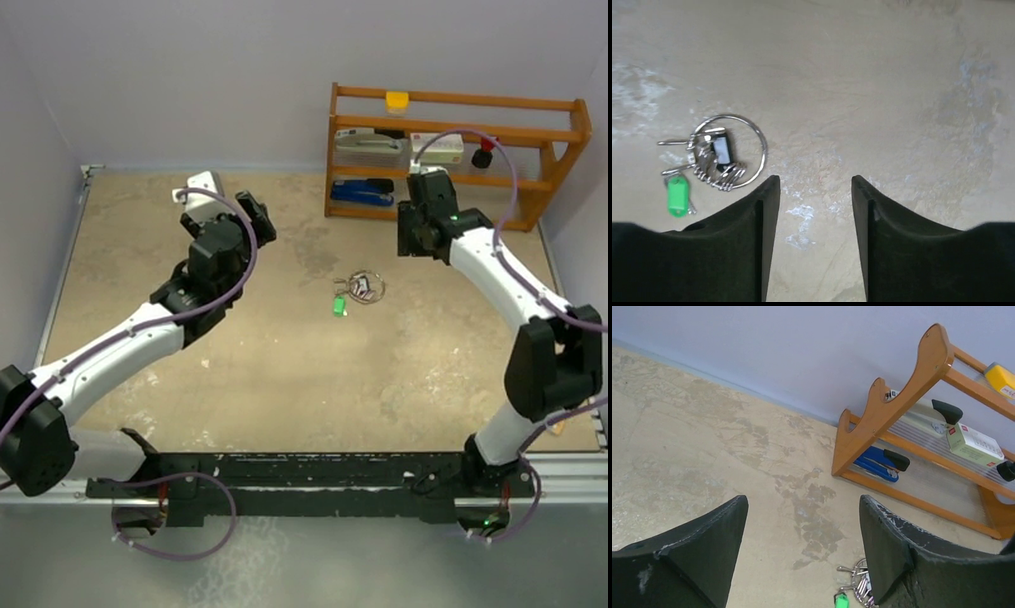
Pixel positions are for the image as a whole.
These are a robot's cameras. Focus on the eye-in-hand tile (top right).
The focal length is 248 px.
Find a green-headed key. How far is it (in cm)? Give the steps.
Position in the image: (677, 194)
Edges: (678, 175), (678, 217)
Span in pixels = 217 - 175 = 42 px
Real span ≈ 5.0 cm
Distance = focal length · real span / span in pixels = 248 · 5.0 / 42 = 29.5 cm
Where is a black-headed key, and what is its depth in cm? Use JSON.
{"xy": [721, 151], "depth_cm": 27.4}
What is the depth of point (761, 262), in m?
0.104
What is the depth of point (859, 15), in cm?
26.2
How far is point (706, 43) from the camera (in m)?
0.255
